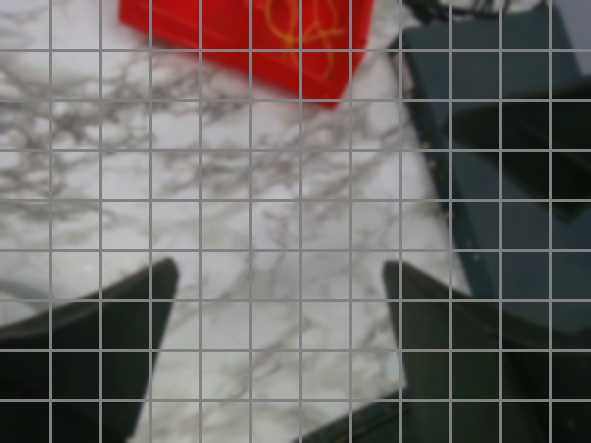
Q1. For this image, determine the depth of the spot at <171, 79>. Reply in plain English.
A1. I'd estimate 39.6cm.

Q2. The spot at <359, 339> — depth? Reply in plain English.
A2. It's 42.5cm away.

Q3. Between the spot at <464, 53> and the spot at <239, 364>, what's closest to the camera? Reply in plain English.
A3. It's the spot at <239, 364>.

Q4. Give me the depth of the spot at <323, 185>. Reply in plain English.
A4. I'd estimate 43.5cm.

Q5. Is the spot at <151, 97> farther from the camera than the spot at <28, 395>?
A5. yes

